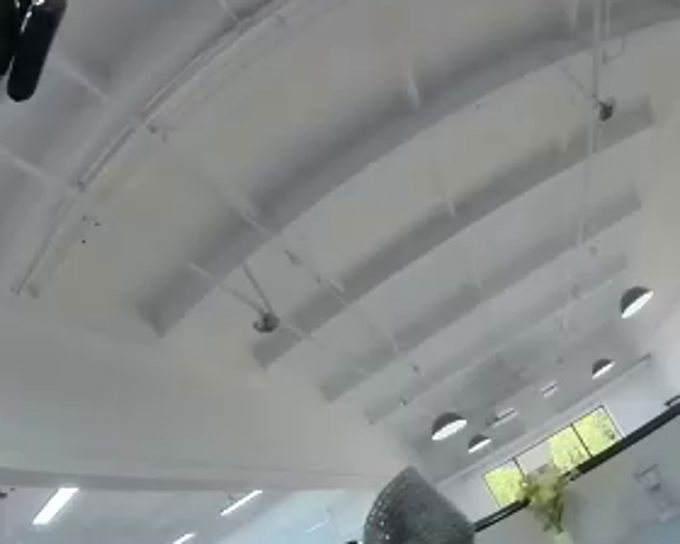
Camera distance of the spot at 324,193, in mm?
2905 mm

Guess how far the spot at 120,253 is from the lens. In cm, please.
266.6 cm

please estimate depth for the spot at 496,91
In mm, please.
2757 mm

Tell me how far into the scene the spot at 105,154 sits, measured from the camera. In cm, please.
204.7 cm

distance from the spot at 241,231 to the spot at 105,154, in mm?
1176 mm

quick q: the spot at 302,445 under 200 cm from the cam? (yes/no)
No

